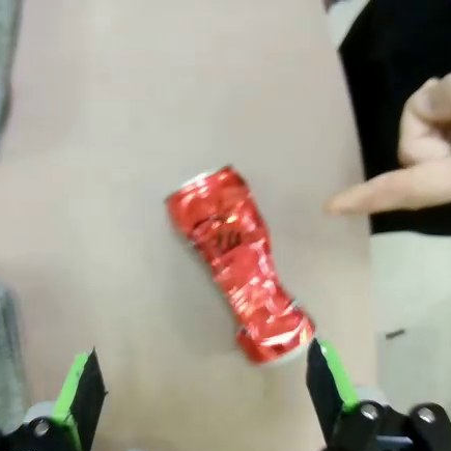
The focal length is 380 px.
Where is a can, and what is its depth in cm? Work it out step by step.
Pixel: (238, 264)
Edges: (196, 177), (285, 356)
Span in pixels = √((285 - 196)² + (356 - 177)²) = 200 px
Actual span ≈ 12.0 cm
Depth = focal length × actual span / span in pixels = 380 × 12.0 / 200 = 22.8 cm
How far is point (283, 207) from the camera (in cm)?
27.4
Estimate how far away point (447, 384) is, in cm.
121.8
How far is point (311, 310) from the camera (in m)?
0.269
